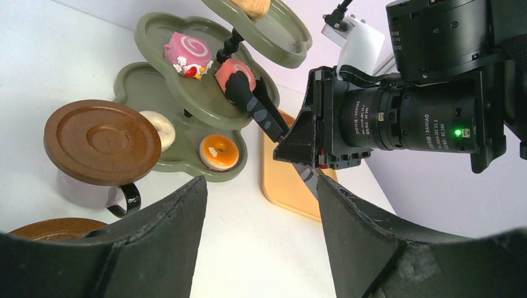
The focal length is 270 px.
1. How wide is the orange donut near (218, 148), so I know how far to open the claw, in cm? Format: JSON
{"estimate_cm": 6.9}
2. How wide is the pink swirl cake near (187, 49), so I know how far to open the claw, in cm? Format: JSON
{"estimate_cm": 6.3}
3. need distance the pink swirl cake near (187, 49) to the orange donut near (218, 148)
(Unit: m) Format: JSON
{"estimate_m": 0.172}
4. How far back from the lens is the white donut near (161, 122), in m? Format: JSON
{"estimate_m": 0.418}
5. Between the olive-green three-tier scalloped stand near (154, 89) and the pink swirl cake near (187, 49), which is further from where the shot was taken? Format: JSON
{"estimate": "olive-green three-tier scalloped stand"}
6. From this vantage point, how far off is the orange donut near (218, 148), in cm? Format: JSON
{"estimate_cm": 46.1}
